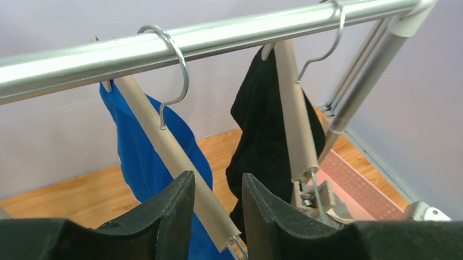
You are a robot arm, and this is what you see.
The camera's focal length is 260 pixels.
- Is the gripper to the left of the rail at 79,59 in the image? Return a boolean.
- False
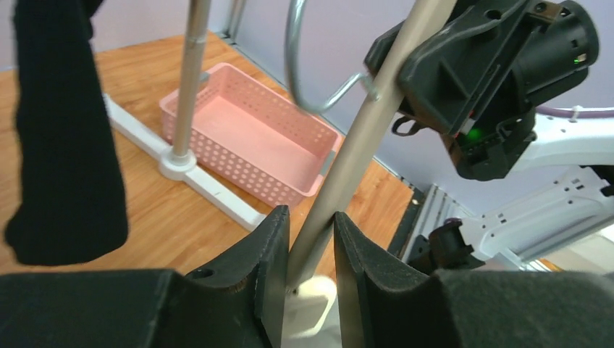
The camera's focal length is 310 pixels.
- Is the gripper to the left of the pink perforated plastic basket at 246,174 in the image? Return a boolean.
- False
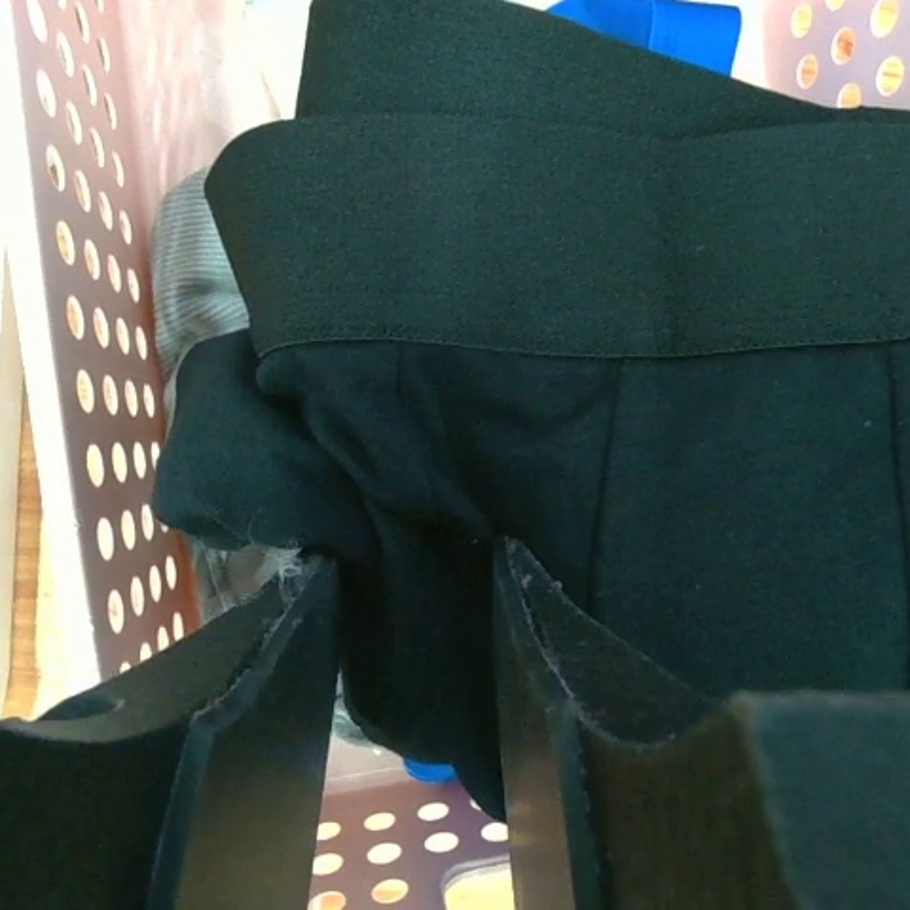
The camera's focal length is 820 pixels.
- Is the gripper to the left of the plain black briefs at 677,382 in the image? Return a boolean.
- True
